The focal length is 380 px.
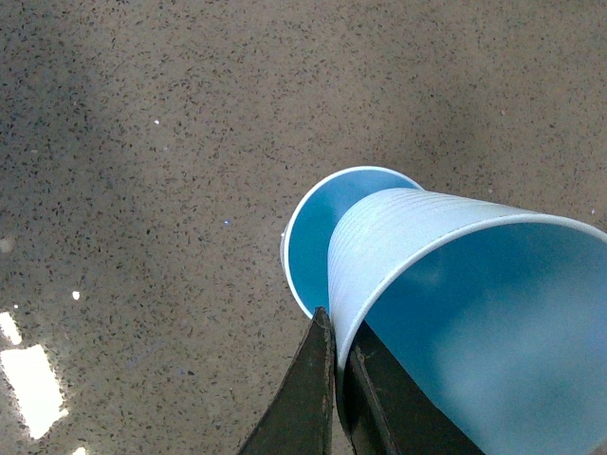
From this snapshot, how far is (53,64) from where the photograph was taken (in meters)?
0.208

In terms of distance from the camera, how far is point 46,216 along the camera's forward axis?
0.204 meters

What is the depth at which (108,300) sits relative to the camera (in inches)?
8.20

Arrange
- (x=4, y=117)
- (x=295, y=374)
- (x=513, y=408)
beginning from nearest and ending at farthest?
(x=295, y=374) < (x=513, y=408) < (x=4, y=117)

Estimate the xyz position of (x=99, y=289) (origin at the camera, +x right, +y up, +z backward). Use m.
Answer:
(-0.113, -0.032, -0.207)

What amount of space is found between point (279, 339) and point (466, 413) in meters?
0.127

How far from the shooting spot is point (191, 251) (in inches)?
8.62

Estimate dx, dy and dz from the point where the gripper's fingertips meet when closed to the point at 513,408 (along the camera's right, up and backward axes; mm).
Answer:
(56, -31, -14)

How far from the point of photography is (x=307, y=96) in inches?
9.41

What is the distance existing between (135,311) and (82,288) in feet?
0.101

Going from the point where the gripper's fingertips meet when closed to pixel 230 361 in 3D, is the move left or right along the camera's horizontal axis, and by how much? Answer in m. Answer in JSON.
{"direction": "left", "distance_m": 0.051}

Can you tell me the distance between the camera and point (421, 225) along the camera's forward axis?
0.294 feet

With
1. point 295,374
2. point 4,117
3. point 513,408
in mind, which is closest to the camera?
point 295,374

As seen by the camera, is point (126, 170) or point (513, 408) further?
point (126, 170)

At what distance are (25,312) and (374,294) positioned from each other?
20.5cm

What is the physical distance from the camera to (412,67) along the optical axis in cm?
25.7

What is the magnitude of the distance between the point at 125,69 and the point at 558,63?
307mm

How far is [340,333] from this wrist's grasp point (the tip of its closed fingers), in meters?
0.015

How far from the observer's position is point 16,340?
0.198 metres

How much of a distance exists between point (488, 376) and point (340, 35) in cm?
21.8

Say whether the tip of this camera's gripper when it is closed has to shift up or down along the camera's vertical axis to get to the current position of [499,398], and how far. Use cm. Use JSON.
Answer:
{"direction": "down", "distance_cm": 3.0}

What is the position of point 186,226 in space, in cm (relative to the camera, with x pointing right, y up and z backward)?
(-6.8, 0.3, -21.9)

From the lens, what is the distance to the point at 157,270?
0.215 m

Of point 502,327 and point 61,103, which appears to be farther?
point 61,103

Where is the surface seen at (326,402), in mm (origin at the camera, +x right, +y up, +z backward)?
(4, -30, -67)

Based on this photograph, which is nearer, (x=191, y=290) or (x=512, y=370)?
(x=512, y=370)

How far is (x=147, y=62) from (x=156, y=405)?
0.197 m
